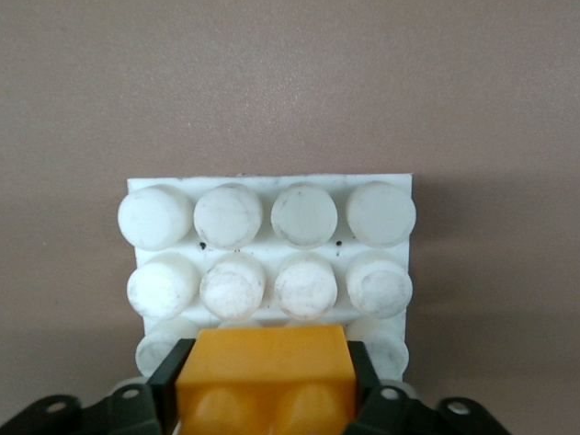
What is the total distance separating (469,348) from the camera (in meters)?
0.181

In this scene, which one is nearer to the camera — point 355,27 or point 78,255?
point 355,27

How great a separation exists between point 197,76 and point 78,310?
0.131 meters

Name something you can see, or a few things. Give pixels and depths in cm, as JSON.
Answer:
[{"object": "block", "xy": [263, 365], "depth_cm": 12.2}]

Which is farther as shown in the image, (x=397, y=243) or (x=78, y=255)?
(x=78, y=255)

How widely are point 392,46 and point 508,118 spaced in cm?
6.2

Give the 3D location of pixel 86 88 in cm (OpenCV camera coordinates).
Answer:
(-9.2, -5.8, 16.1)

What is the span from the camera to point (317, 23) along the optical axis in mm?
153

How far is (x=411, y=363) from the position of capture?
18.4 centimetres

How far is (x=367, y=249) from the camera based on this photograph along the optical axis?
0.543 feet

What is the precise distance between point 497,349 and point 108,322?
0.201m

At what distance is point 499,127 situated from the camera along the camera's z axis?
0.160 metres

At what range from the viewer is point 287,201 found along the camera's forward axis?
148 mm

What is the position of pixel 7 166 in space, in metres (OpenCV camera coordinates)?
(-0.133, -0.024, 0.168)

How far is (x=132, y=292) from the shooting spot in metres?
0.155

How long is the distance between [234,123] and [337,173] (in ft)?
0.172

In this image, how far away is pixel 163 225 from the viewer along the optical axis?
0.492 feet
